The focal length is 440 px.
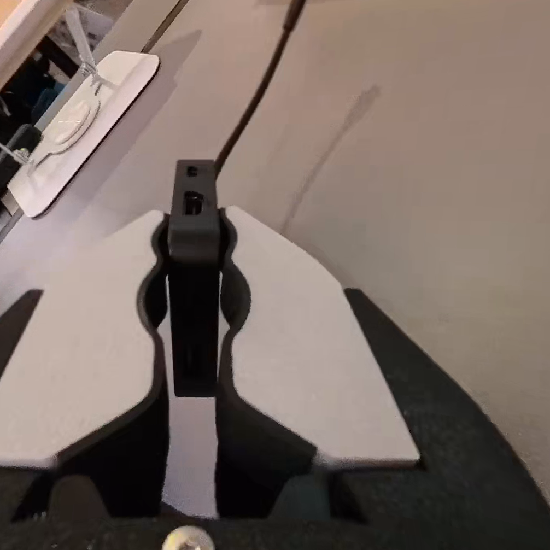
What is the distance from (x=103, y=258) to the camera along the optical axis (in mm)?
98

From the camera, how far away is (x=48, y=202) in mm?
423

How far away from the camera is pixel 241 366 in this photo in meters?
0.078

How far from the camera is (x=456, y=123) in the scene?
236mm

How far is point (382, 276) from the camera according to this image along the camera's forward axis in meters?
0.216

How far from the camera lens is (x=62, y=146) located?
1.516 ft

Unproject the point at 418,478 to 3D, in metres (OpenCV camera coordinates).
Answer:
(0.018, 0.028, 0.067)

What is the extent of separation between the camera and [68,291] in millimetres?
87

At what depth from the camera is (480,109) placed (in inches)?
9.19

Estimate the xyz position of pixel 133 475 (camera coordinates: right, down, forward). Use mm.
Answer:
(-25, 34, 73)

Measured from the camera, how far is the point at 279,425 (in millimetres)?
69

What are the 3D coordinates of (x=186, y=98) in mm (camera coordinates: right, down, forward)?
(-84, -162, 386)
